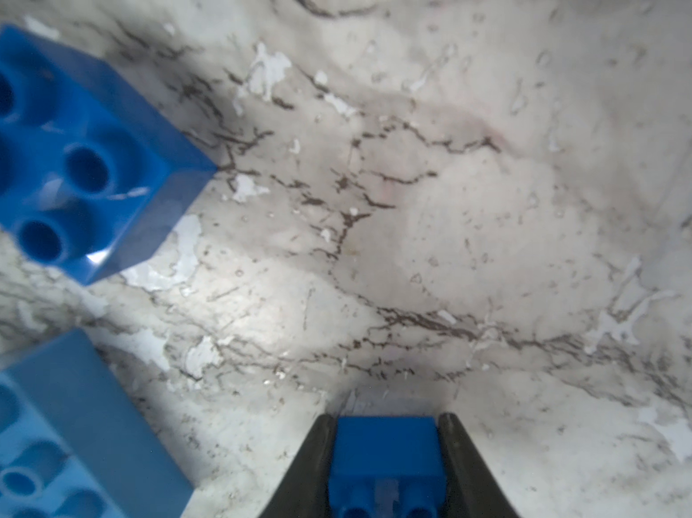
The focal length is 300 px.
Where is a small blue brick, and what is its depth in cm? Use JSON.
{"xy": [387, 473], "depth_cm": 7.8}
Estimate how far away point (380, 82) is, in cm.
7.1
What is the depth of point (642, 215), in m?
0.084
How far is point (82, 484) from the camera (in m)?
0.078
